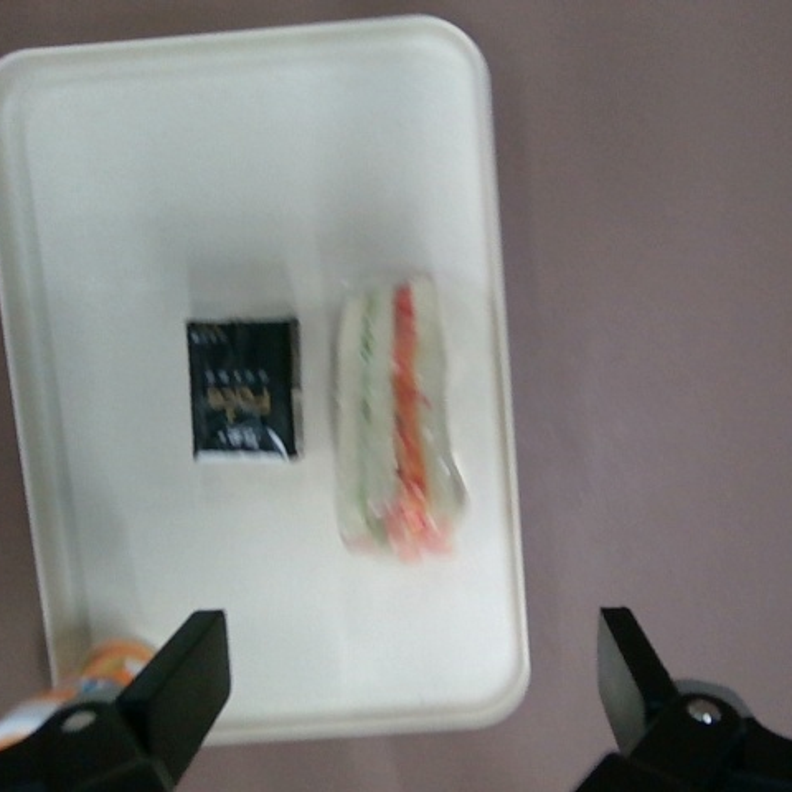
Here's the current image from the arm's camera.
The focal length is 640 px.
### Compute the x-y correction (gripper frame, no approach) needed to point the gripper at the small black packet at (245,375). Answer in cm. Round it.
10 to the left, then 4 up

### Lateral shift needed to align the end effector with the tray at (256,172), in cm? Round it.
10 to the left

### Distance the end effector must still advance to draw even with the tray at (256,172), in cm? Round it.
20

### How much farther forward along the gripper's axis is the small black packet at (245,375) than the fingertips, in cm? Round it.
17

